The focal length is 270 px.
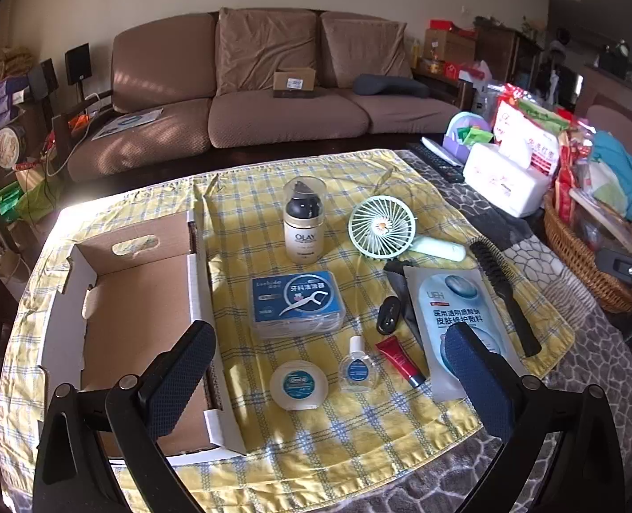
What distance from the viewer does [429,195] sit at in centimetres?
45.2

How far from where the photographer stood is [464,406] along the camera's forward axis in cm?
19.8

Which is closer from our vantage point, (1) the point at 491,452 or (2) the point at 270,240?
(1) the point at 491,452

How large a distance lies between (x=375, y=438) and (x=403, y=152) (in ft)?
2.017

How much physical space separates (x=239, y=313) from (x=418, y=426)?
0.665 feet

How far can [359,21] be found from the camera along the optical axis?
1.129 metres

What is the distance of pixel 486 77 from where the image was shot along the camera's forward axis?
1540 mm

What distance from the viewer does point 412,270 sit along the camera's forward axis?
31.7 cm

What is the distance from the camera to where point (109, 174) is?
77.7cm

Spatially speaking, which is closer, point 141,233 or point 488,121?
point 141,233

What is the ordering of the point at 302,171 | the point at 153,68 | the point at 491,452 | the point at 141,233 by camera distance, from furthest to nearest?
the point at 153,68 → the point at 302,171 → the point at 141,233 → the point at 491,452

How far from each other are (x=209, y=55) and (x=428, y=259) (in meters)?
1.457

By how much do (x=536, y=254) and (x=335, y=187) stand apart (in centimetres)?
37.7

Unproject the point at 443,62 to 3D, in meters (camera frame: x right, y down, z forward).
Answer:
(0.930, -1.439, 1.496)

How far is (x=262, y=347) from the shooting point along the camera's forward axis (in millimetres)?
246

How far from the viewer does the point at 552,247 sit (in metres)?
0.351

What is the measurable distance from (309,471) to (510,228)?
484 millimetres

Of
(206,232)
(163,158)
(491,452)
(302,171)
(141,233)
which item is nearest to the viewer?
(491,452)

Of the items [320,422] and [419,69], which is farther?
[419,69]

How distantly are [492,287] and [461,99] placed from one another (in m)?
1.347

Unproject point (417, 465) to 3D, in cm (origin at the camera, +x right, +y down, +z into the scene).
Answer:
(7.9, 17.2, 16.3)

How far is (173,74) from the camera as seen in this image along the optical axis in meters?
1.039

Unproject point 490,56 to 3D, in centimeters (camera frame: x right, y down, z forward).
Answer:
(145.3, -168.0, 147.6)
